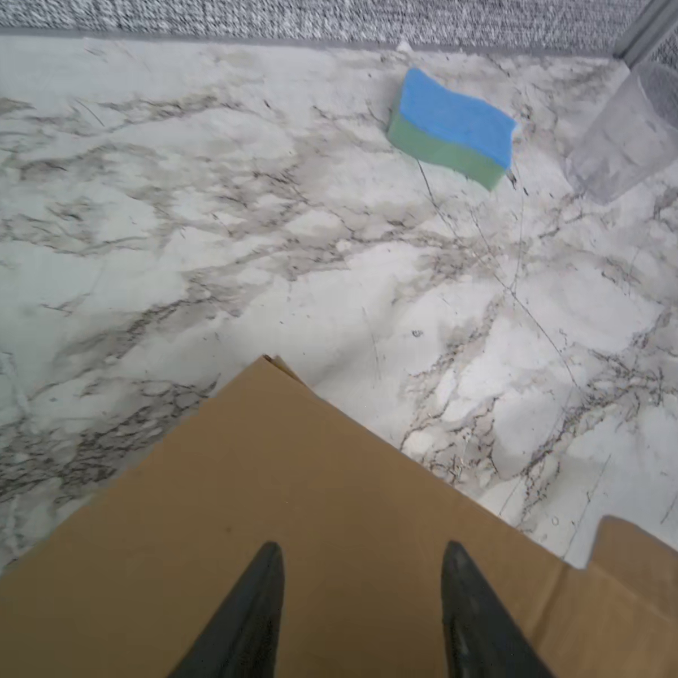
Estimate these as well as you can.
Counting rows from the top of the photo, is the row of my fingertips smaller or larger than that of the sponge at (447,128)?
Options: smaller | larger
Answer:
larger
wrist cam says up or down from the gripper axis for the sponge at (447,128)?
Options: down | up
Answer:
up
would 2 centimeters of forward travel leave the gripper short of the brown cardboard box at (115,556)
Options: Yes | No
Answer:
Yes
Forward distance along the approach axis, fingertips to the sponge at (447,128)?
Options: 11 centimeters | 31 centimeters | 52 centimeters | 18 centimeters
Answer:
31 centimeters
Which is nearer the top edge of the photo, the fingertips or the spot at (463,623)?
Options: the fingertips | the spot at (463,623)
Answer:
the fingertips
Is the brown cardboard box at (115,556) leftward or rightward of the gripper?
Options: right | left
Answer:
left
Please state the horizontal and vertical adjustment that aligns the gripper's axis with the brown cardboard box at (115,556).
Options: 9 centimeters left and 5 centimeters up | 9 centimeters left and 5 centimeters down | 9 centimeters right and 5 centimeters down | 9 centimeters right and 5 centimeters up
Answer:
9 centimeters left and 5 centimeters down
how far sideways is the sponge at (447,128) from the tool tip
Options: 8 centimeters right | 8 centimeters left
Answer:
8 centimeters right
